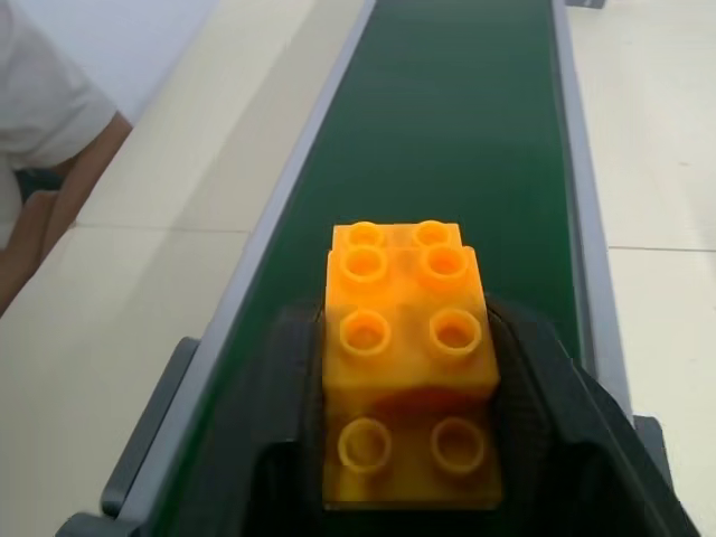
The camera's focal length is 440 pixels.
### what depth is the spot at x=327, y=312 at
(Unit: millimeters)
The spot at x=327, y=312 sits about 88 mm away.

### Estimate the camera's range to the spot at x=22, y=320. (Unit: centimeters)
It's roughly 20.0 cm from the lens.

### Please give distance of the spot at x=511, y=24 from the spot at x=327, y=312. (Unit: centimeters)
About 18.0 cm.

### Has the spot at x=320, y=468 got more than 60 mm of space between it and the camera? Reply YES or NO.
YES.

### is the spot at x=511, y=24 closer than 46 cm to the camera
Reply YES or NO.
YES.

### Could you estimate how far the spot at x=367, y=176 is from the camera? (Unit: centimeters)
Depth: 13.7 cm.

